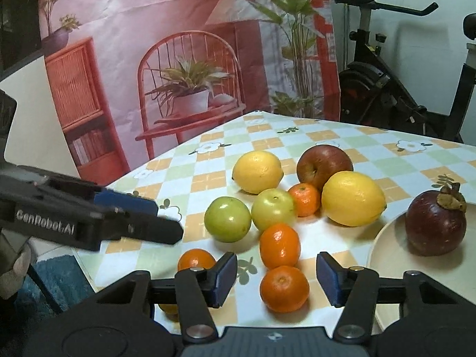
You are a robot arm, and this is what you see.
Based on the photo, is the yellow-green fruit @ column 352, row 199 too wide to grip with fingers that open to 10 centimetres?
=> nope
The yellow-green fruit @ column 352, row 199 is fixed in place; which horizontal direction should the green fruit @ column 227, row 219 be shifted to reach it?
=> right
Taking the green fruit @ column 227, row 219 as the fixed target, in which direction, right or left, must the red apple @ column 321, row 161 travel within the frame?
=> left
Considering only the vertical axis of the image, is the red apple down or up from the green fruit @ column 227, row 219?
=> up
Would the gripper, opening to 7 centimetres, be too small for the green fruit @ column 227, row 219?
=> nope
